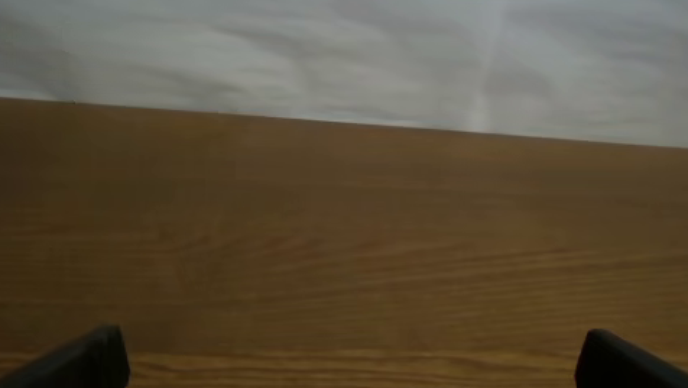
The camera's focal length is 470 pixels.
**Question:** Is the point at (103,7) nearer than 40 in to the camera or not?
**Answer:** Yes.

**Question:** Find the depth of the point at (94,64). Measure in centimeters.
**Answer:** About 57.5 cm.

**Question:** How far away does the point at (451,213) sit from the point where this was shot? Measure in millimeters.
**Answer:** About 480 mm.

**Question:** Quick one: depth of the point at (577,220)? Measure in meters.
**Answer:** About 0.495 m.

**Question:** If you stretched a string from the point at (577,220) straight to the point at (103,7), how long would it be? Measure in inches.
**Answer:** About 23.0 in.

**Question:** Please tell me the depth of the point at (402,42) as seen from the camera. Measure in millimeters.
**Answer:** About 595 mm.

